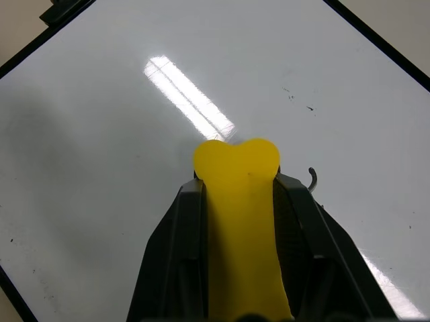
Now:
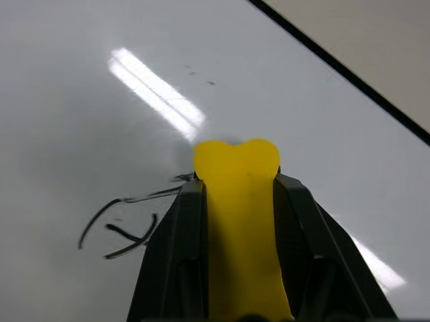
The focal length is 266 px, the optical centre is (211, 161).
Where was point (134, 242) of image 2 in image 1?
hidden
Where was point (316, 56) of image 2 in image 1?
[421, 86]
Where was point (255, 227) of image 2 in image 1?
moved
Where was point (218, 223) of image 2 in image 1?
moved
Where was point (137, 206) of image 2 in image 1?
hidden
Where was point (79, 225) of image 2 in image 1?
hidden
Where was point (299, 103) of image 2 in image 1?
[399, 134]
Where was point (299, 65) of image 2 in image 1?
[402, 94]
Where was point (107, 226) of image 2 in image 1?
hidden
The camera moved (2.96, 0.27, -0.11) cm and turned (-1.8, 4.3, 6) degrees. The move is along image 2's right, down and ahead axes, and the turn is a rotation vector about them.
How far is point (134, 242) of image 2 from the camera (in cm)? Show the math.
Same point in image 1: hidden, so can't triangulate
Depth ~ 10.6 cm
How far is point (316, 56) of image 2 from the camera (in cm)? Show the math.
Same point in image 1: (421, 86)
Lens distortion: small
Corrected for the turn = (421, 86) rotated by (1.8, -4.3, -6) degrees = (383, 61)
Parallax in x = 383 - 316 = 67 px
Pixels from centre = 383 - 211 = 172 px
Depth = (focal length * move right - pixels from centre * move ahead) / parallax = (266 * 2.96 - 172 * (-0.11)) / 67 = (787.36 - (-18.92)) / 67 = 806.28 / 67 = 12.0 cm
